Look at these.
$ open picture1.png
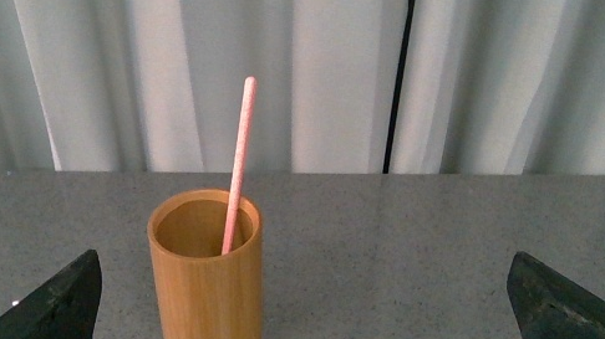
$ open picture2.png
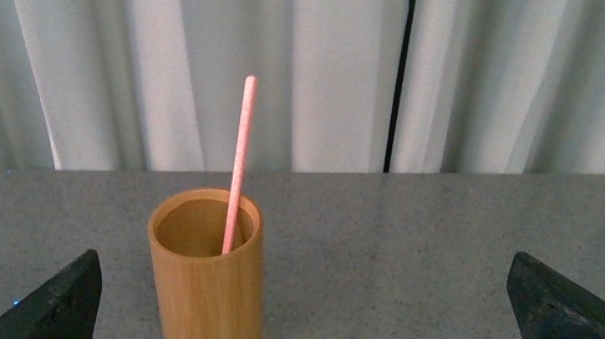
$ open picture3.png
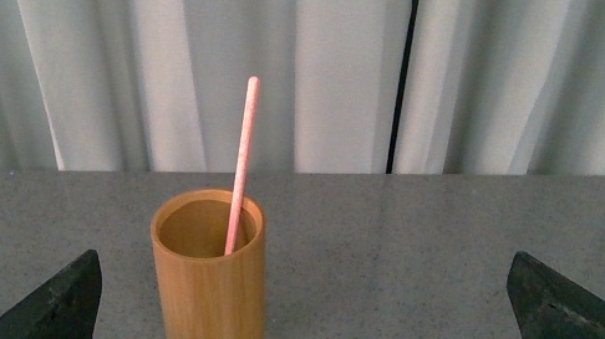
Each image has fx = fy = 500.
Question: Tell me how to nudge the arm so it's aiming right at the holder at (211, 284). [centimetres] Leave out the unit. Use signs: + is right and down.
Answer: -3.7, 16.9

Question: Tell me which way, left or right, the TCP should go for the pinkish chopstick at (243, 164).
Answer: left

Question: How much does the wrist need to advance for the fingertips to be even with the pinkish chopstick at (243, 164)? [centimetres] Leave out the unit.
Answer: 24.0

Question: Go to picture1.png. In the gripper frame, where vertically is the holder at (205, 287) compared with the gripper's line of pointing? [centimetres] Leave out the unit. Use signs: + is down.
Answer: 17.2

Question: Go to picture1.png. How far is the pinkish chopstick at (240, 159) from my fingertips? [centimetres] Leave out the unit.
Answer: 26.9

